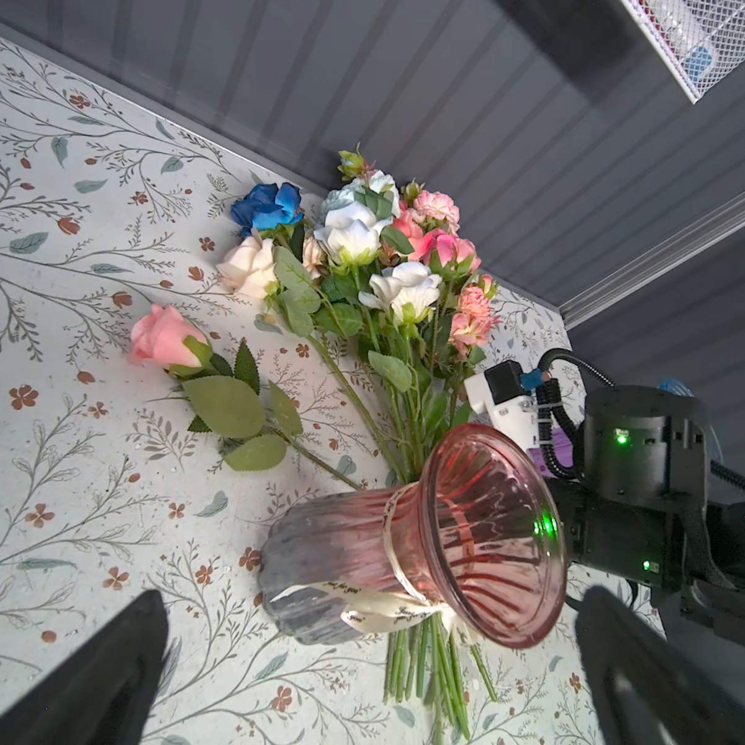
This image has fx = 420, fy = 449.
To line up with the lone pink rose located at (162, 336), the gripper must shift left.
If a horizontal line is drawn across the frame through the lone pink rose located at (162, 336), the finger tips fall below it.
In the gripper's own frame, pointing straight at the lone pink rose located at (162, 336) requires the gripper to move down.
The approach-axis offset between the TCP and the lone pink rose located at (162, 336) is 9.4 in.
